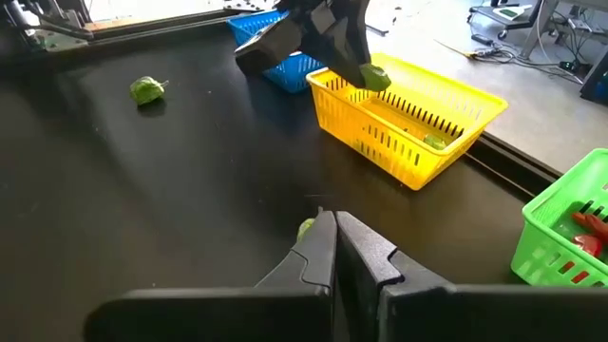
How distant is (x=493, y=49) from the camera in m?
2.638

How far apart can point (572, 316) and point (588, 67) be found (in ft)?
10.263

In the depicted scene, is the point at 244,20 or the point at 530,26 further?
the point at 530,26

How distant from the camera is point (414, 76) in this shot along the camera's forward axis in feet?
1.079

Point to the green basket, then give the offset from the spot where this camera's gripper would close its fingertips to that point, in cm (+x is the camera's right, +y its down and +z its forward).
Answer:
(584, 228), offset (20.1, 2.5, 12.6)

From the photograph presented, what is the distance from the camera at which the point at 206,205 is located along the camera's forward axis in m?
0.256

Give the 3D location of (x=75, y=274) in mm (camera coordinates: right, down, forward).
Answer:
(-161, 70, 209)

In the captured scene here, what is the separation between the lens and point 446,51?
2.633 meters

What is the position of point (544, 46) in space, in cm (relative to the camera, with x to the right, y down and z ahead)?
(205.3, -109.9, 267.2)

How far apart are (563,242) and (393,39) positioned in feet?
9.843

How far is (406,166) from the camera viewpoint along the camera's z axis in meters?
0.257

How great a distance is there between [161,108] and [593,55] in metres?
3.122

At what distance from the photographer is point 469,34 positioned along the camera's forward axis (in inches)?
115.31

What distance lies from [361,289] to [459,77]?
2584 millimetres

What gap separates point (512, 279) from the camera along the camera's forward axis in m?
0.211

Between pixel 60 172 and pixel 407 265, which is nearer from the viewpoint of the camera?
pixel 407 265

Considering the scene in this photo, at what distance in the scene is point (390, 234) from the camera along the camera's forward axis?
0.238m

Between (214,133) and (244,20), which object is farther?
(244,20)
